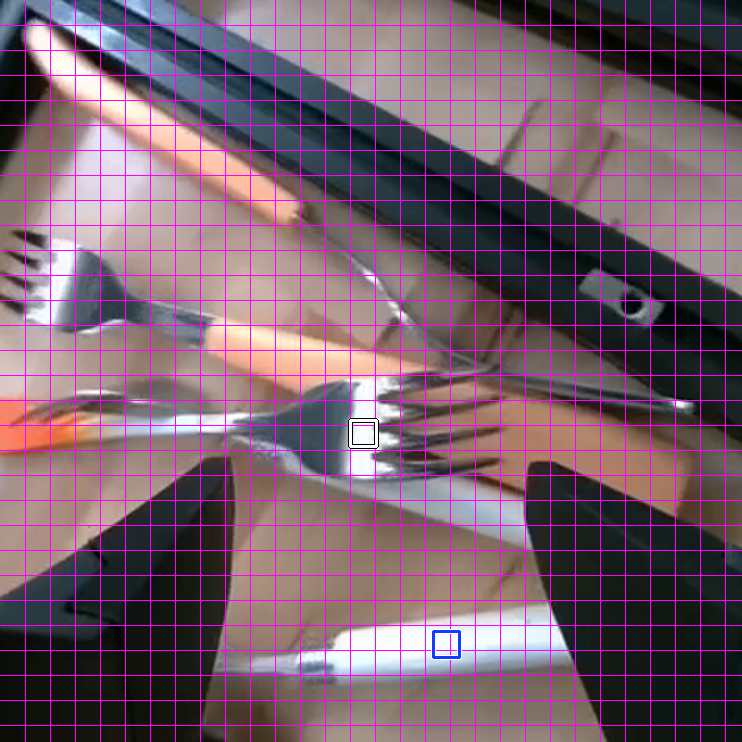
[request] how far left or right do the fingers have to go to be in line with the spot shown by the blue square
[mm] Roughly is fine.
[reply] 13 millimeters to the right.
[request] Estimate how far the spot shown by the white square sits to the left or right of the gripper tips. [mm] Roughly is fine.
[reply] 4 millimeters to the left.
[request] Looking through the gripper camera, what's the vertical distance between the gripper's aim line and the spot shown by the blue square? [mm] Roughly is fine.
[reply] 48 millimeters down.
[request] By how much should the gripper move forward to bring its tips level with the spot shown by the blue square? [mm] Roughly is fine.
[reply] 15 millimeters.
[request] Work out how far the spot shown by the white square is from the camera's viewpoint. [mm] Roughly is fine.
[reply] 145 millimeters.
